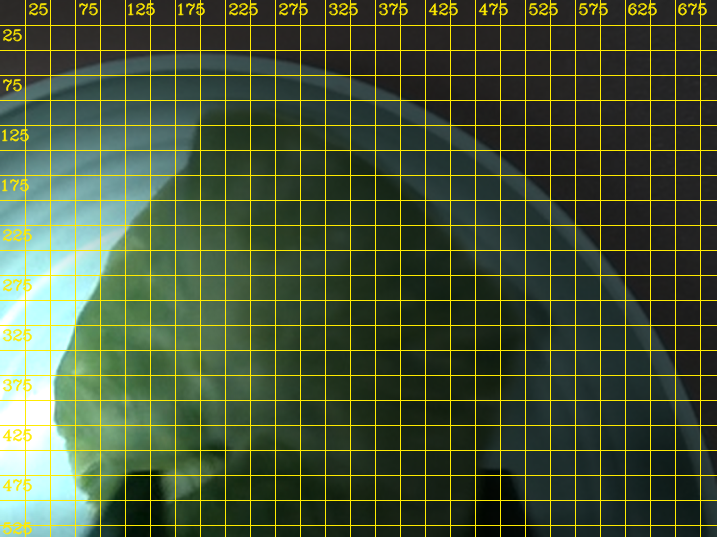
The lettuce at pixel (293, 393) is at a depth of 14.9 centimetres.
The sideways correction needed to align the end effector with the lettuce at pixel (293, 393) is 0.4 centimetres to the left.
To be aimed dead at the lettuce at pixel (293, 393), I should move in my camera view up.
